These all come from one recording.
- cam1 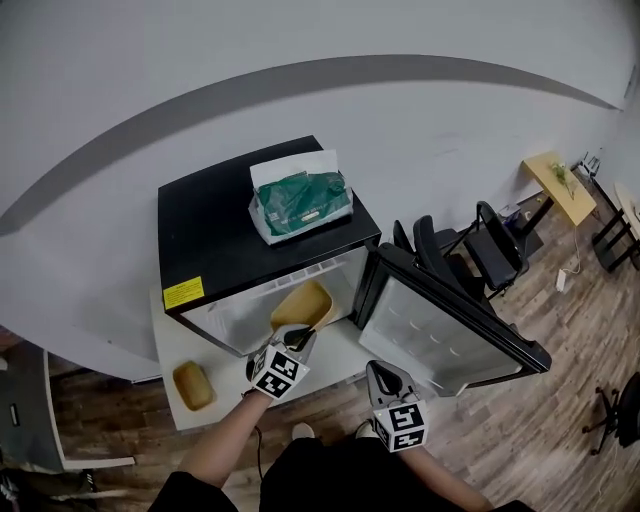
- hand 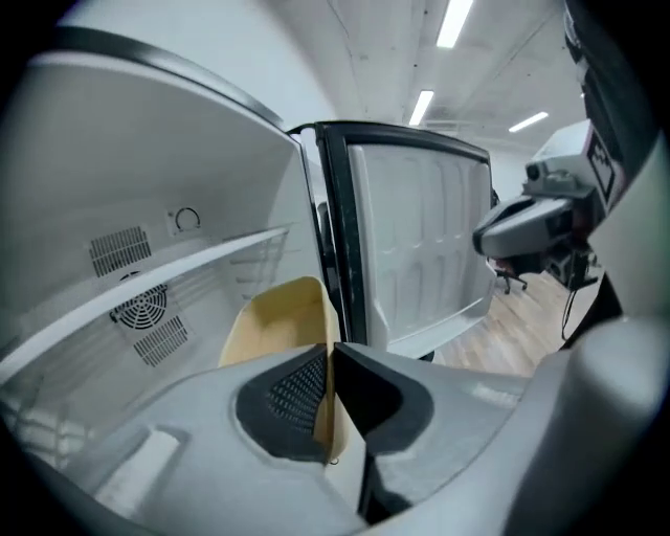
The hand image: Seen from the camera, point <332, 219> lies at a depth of 213mm.
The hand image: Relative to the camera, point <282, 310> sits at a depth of 174mm.
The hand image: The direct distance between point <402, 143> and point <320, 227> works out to 188mm.
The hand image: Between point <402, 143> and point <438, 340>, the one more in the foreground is point <402, 143>.
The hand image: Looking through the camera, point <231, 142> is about 123mm away.
